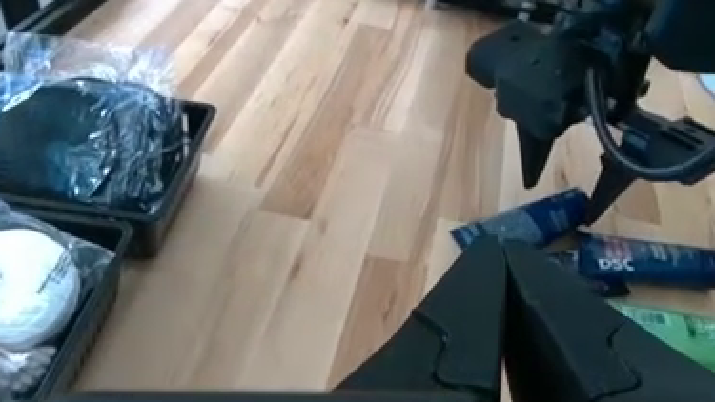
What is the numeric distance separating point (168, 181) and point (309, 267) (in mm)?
114

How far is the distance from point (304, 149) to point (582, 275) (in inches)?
9.40

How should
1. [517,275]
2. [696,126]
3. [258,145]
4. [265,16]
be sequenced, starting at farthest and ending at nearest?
[265,16]
[258,145]
[696,126]
[517,275]

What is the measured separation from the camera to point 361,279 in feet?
1.38

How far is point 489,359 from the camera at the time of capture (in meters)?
0.07

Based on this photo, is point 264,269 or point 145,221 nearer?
point 145,221

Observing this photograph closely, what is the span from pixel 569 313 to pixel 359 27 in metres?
0.62

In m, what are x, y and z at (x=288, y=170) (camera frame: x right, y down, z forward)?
(-0.052, -0.024, 0.492)

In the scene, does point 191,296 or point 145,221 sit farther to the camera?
point 191,296

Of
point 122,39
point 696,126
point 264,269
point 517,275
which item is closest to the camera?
point 517,275

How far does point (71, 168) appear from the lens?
414 mm

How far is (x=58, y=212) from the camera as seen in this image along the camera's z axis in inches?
14.68

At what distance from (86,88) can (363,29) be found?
1.042 ft

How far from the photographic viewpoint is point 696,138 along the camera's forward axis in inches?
13.59

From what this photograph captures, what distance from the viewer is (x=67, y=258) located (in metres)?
0.35

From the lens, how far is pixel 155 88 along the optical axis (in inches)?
17.29

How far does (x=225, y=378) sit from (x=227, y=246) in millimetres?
98

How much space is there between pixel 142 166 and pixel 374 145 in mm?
183

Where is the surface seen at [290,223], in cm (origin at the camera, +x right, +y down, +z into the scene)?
(-4.6, 1.6, 45.2)

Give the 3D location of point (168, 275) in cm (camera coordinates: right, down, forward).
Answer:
(-11.7, 4.6, 41.2)

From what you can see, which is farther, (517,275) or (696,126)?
(696,126)

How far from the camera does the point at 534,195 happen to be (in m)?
0.49

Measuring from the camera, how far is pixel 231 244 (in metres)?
0.43
